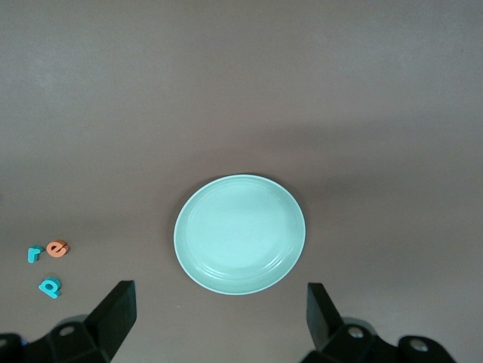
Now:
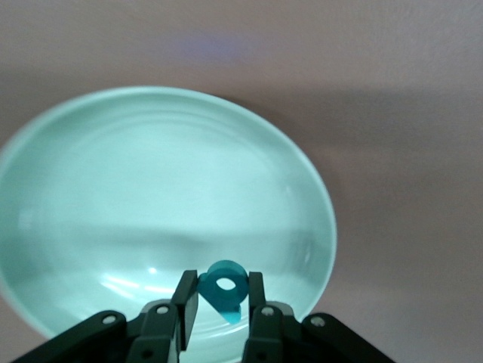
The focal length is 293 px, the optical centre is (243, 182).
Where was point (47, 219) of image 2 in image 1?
[190, 229]
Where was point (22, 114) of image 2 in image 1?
[181, 189]
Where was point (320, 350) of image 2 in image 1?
on the gripper
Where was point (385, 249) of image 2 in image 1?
[329, 222]
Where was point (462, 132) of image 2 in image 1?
[345, 170]
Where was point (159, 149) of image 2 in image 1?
[232, 194]
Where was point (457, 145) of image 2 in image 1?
[345, 175]
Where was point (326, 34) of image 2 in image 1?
[286, 146]
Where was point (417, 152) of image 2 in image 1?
[330, 180]
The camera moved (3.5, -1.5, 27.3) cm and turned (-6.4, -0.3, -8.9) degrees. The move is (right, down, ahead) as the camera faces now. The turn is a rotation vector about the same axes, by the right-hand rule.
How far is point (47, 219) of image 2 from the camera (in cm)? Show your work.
Match in image 1: (190, 229)
Lens distortion: small
Without the rotation = (190, 229) rotated by (6.4, 0.3, 8.9) degrees = (188, 187)
Shift in x = 188 - 47 = 141 px
Pixels from centre = 188 - 243 = -55 px
Depth = (focal length × move right - pixels from centre × move ahead) / shift = (293 × 3.5 - (-55) × 27.3) / 141 = (1025.5 - (-1501.5)) / 141 = 2527 / 141 = 17.9 cm
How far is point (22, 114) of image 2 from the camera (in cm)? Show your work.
Match in image 1: (181, 189)
Lens distortion: small
Without the rotation = (181, 189) rotated by (6.4, 0.3, 8.9) degrees = (184, 147)
Shift in x = 184 - 22 = 162 px
Pixels from centre = 184 - 243 = -59 px
Depth = (focal length × move right - pixels from centre × move ahead) / shift = (293 × 3.5 - (-59) × 27.3) / 162 = (1025.5 - (-1610.7)) / 162 = 2636.2 / 162 = 16.3 cm
